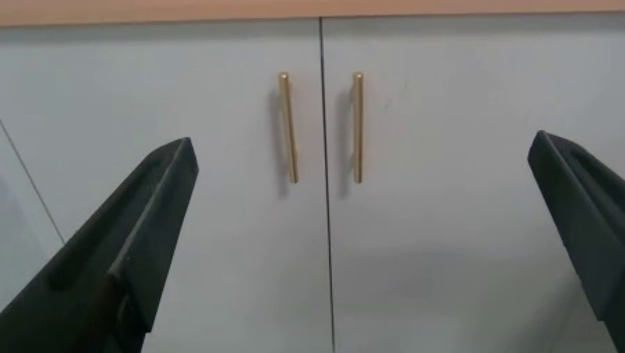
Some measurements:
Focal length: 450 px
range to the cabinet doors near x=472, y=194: 592 millimetres
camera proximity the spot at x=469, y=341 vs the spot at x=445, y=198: the spot at x=445, y=198
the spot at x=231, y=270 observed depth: 703 millimetres
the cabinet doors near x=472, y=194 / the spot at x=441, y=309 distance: 250 millimetres
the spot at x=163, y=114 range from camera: 537 millimetres
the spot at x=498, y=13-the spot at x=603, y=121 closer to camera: the spot at x=498, y=13
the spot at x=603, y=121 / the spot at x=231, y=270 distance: 547 millimetres
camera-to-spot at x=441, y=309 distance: 746 millimetres
